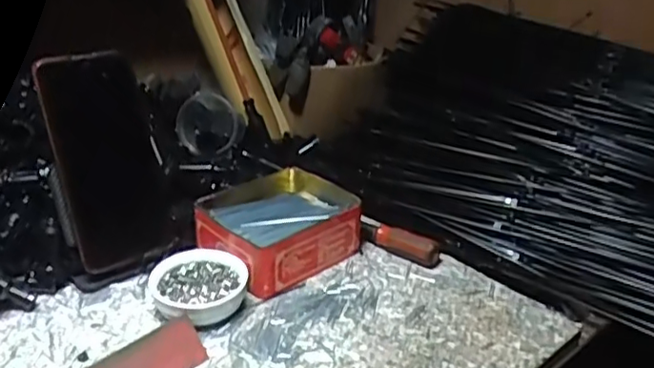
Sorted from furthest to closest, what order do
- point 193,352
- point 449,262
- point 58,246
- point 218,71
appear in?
point 218,71 > point 449,262 > point 58,246 > point 193,352

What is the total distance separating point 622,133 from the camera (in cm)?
57.3

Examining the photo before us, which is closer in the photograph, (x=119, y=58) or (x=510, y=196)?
(x=119, y=58)

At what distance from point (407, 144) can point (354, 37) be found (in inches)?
9.53

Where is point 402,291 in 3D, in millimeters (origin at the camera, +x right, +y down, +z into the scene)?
(63, 89, 512)

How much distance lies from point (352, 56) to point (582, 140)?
0.325 metres

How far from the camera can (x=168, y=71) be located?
79.5 cm

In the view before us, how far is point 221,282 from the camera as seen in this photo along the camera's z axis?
0.479 m

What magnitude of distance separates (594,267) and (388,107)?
283 millimetres

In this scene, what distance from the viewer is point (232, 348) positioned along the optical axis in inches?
17.31

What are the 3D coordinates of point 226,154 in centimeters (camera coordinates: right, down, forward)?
(-10.4, -3.0, 64.3)

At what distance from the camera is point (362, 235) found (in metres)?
0.573

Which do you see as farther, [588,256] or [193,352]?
[588,256]

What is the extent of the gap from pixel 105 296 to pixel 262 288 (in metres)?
0.125

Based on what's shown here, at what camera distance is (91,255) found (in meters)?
0.488

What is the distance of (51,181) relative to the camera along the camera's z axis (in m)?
0.479

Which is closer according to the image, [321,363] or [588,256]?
[321,363]

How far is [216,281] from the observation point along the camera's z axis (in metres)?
0.482

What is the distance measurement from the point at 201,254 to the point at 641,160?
39.8 centimetres

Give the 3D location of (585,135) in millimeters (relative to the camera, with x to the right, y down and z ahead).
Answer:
(243, -45, 583)

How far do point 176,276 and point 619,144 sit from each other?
0.411 meters

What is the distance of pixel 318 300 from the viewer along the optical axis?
0.492 meters

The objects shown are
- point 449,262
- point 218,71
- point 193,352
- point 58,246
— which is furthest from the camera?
point 218,71
